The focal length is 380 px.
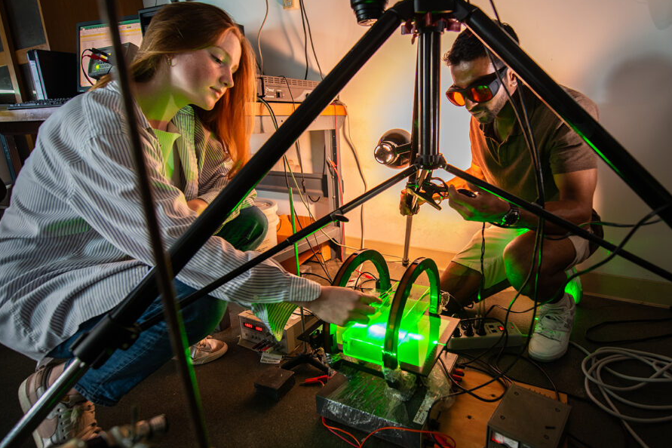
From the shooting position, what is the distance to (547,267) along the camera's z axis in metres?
1.31

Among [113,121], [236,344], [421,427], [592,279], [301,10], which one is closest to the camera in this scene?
[113,121]

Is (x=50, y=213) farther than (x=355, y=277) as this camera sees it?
No

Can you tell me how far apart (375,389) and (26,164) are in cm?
101

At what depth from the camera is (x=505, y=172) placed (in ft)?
4.96

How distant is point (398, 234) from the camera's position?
85.4 inches

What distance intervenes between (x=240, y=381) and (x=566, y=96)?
118 centimetres

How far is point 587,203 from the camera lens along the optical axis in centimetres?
126

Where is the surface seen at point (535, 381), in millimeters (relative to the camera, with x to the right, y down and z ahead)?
(630, 497, 1195)

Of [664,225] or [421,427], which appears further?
[664,225]

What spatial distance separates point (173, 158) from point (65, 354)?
22.7 inches

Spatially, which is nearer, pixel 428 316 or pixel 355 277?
pixel 428 316

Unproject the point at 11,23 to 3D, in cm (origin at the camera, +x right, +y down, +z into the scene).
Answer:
(-231, -143, 277)

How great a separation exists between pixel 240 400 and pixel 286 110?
3.80 feet

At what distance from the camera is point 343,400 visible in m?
0.99

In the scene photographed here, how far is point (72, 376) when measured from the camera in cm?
46

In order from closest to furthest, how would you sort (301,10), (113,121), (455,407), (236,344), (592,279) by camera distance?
(113,121), (455,407), (236,344), (592,279), (301,10)

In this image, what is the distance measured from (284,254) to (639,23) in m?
1.68

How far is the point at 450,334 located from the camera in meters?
1.03

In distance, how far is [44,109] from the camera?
1667mm

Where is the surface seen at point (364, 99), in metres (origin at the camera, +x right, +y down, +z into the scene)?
(0.15, -0.66, 2.06)

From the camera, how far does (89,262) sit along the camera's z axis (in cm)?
88

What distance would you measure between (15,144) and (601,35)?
121 inches
